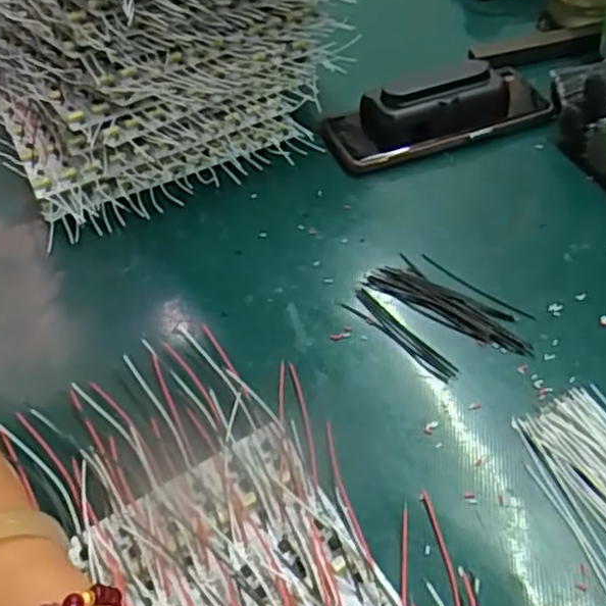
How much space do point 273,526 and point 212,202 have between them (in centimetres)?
24.9

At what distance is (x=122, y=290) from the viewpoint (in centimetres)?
42.1

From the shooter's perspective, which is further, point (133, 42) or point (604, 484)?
point (133, 42)

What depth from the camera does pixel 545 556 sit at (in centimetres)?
27.6

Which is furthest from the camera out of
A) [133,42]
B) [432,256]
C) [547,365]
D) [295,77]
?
[295,77]

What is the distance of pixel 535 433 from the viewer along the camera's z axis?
0.313 m

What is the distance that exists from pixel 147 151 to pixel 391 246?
0.192 meters

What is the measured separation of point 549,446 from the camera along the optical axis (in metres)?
0.308

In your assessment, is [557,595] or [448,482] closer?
[557,595]

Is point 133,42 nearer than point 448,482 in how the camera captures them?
No

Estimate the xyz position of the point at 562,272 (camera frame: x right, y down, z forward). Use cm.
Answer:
(14.9, -1.7, 38.4)

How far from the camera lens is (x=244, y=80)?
1.636ft

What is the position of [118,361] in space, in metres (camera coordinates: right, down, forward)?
(-0.098, 0.031, 0.365)

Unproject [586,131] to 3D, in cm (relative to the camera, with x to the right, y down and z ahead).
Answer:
(18.7, -11.4, 43.9)

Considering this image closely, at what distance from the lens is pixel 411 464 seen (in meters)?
0.311

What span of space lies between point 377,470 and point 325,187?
223 mm

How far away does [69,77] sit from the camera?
497mm

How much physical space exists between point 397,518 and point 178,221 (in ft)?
0.846

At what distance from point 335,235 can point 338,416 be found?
14.1cm

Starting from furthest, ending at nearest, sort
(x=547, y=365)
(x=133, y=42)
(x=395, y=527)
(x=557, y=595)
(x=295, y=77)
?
1. (x=295, y=77)
2. (x=133, y=42)
3. (x=547, y=365)
4. (x=395, y=527)
5. (x=557, y=595)

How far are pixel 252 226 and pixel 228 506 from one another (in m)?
0.203

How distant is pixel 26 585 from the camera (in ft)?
0.693

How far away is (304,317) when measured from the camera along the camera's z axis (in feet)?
1.277
